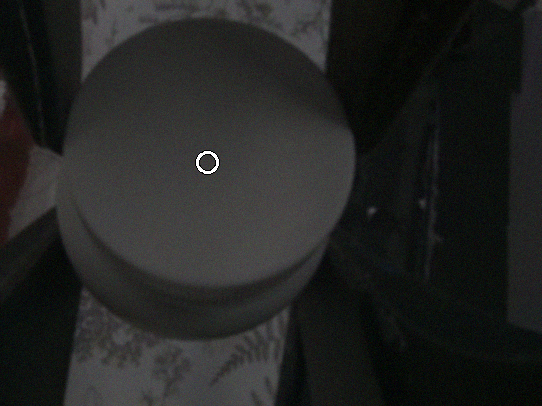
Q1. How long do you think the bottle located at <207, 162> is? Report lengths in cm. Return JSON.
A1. {"result_cm": 5.5}

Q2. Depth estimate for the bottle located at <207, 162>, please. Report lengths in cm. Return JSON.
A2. {"result_cm": 8.0}

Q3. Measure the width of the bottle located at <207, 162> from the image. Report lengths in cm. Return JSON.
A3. {"result_cm": 3.9}

